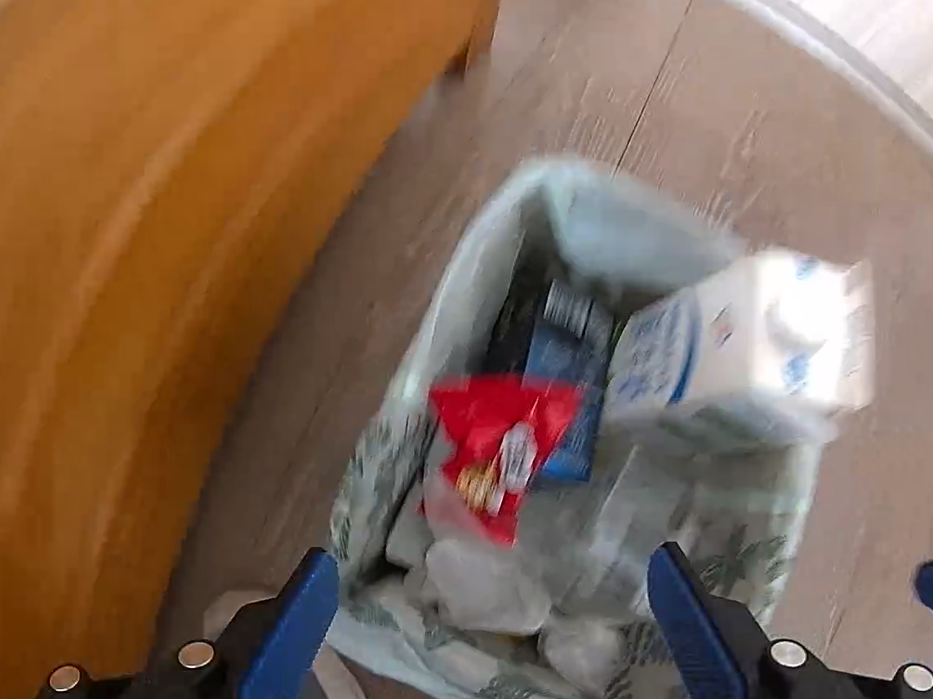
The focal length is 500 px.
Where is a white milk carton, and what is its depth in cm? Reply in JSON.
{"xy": [753, 356], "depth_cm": 18.7}
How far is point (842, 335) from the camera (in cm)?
17.7
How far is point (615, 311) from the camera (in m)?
0.32
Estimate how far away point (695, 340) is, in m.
0.23
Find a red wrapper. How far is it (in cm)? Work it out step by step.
Position in the image: (504, 426)
Edge pixels: (439, 418), (540, 467)
Apparent span = √((540 - 439)² + (467 - 418)²) = 112 px
Physical span ≈ 5.6 cm
Depth = focal length × physical span / apparent span = 500 × 5.6 / 112 = 25.0 cm
